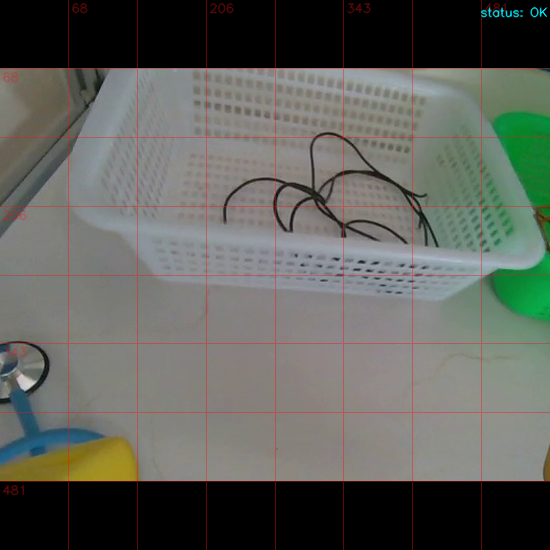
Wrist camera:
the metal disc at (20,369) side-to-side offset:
left 21.8 centimetres
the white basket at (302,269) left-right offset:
left 2.8 centimetres
